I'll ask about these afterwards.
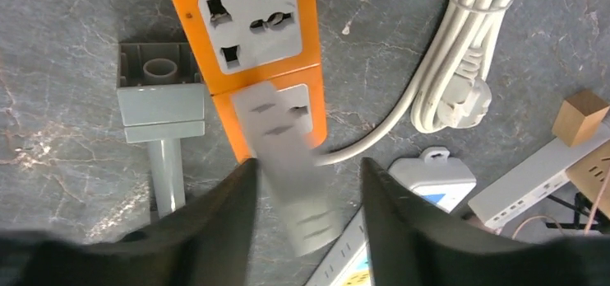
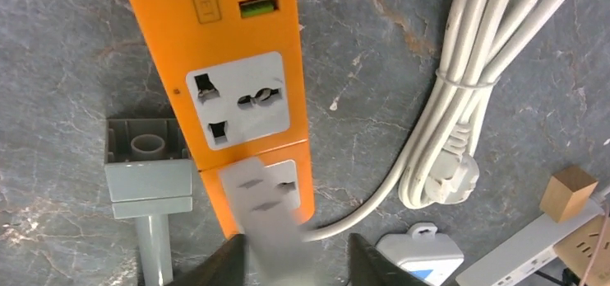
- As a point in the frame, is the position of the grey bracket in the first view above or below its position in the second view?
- Above
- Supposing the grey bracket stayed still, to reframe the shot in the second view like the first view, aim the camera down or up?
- Down
